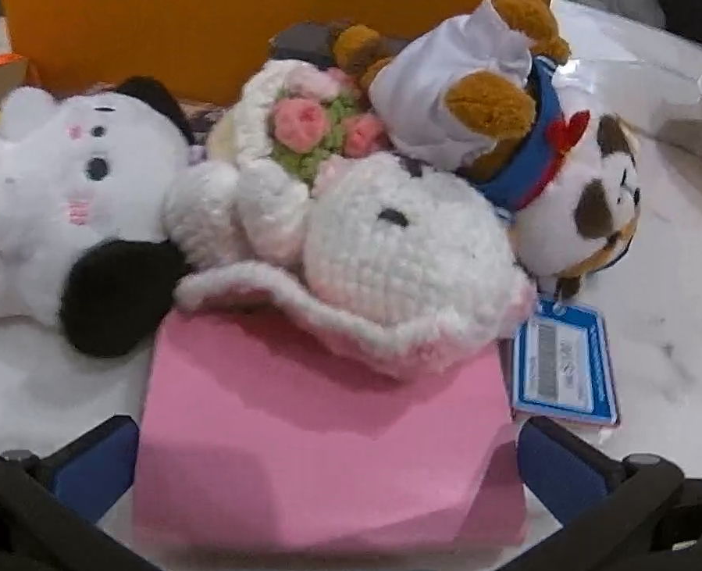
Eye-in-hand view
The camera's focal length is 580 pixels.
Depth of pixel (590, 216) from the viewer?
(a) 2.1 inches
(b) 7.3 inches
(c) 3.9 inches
(b) 7.3 inches
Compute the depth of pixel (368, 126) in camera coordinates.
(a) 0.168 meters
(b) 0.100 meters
(a) 0.168 meters
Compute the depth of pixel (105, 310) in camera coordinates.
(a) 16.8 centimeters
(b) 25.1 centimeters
(a) 16.8 centimeters
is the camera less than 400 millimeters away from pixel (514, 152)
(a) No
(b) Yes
(b) Yes
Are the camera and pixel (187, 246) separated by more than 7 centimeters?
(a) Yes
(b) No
(a) Yes
